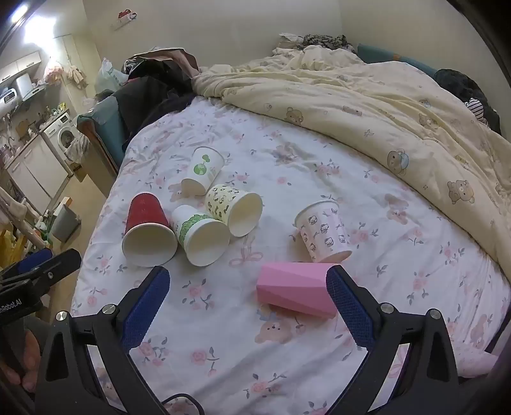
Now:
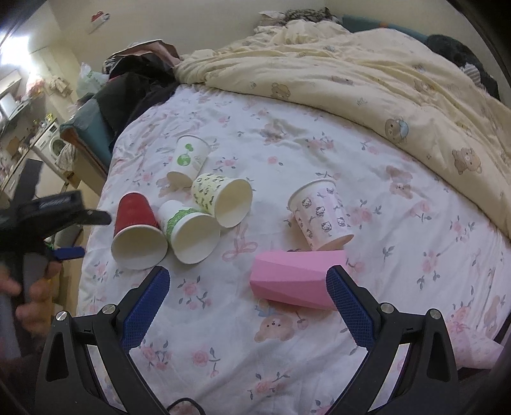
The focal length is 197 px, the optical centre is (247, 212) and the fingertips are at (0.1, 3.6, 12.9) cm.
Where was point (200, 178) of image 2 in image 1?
[215, 188]
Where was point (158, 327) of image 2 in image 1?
[159, 325]
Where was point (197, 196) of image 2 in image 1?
[212, 204]
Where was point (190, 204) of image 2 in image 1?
[203, 211]
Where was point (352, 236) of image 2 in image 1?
[350, 253]
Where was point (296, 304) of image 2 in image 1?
[296, 310]
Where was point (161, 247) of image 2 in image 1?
[171, 248]
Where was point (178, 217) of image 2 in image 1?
[193, 221]
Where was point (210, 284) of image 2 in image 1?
[215, 287]
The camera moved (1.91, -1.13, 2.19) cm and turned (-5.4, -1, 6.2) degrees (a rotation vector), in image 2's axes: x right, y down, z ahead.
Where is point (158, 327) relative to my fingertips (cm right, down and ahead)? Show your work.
Same point in image 1: (159, 325)
Lens distortion: too large to triangulate
Depth by eye ~ 21.5 cm
Right of the camera ~ -12.1 cm
Down from the camera ~ 15.7 cm
From the fingertips = (right, down, depth) - fingertips = (-12.1, 15.7, 21.5) - (0.1, 3.6, 12.9) = (-12.2, 12.1, 8.6) cm
Would the fingertips close on that exact spot? no
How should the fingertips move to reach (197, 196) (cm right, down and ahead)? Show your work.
Same point in image 1: (212, 204)
Lens distortion: small
With the camera's turn undone = (212, 204) rotated by (5.4, 1, -6.2) degrees = (214, 189)
Disparity in x = 214 - 197 = 17 px
Pixels from centre = 214 - 247 = -33 px
Depth = (focal length * move right - pixels from centre * move ahead) / disparity = (197 * 1.91 - (-33) * 2.19) / 17 = (376.27 - (-72.27)) / 17 = 448.54 / 17 = 26.4 cm
Right of the camera = (x - centre x) * depth / focal length = (197 - 247) * 26.4 / 197 = -6.7 cm
Down from the camera = (y - centre y) * depth / focal length = (196 - 212) * 26.4 / 197 = -2.1 cm
From the fingertips = (right, down, depth) - fingertips = (-6.7, -2.1, 26.4) - (0.1, 3.6, 12.9) = (-6.8, -5.7, 13.5) cm
Would the fingertips close on that exact spot? no
